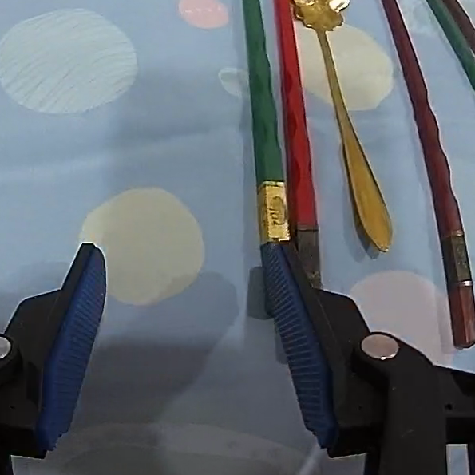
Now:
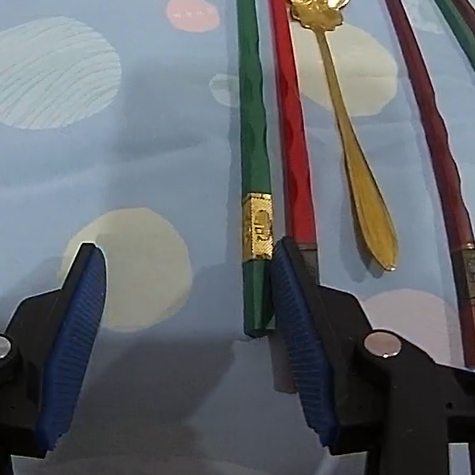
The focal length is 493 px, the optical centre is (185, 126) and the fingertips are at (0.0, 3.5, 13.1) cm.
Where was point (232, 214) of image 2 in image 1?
[245, 198]
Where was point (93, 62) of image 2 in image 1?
[109, 53]
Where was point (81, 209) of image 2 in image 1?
[100, 188]
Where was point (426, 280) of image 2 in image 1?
[418, 263]
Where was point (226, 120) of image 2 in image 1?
[236, 110]
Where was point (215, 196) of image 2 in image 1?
[226, 180]
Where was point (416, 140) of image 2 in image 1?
[410, 135]
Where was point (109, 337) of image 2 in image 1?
[121, 310]
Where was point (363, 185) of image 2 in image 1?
[361, 175]
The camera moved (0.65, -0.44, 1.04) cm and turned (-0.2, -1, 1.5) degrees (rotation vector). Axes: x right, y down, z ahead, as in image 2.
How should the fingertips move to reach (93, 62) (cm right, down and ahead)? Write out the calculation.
In image 1: (109, 53)
Lens distortion: small
Corrected for the turn = (109, 53) rotated by (0.2, 1, -1.5) degrees = (116, 53)
Shift in x = 116 - 93 = 23 px
Pixels from centre = 116 - 185 = -69 px
Depth = (focal length * move right - pixels from centre * move ahead) / shift = (493 * 0.65 - (-69) * 1.04) / 23 = (320.45 - (-71.76)) / 23 = 392.21 / 23 = 17.1 cm
Right of the camera = (x - centre x) * depth / focal length = (93 - 185) * 17.1 / 493 = -3.2 cm
Down from the camera = (y - centre y) * depth / focal length = (62 - 126) * 17.1 / 493 = -2.2 cm
Offset = (right, down, depth) - fingertips = (-3.2, -2.2, 17.1) - (0.0, 3.5, 13.1) = (-3.2, -5.7, 4.0) cm
Would closing now pinch that exact spot? no
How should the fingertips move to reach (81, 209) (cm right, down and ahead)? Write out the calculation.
In image 1: (100, 188)
Lens distortion: small
Corrected for the turn = (100, 188) rotated by (0.2, 1, -1.5) degrees = (110, 188)
Shift in x = 110 - 81 = 29 px
Pixels from centre = 110 - 185 = -75 px
Depth = (focal length * move right - pixels from centre * move ahead) / shift = (493 * 0.65 - (-75) * 1.04) / 29 = (320.45 - (-78)) / 29 = 398.45 / 29 = 13.7 cm
Right of the camera = (x - centre x) * depth / focal length = (81 - 185) * 13.7 / 493 = -2.9 cm
Down from the camera = (y - centre y) * depth / focal length = (209 - 126) * 13.7 / 493 = 2.3 cm
Offset = (right, down, depth) - fingertips = (-2.9, 2.3, 13.7) - (0.0, 3.5, 13.1) = (-2.9, -1.2, 0.6) cm
Would closing now pinch that exact spot? maybe
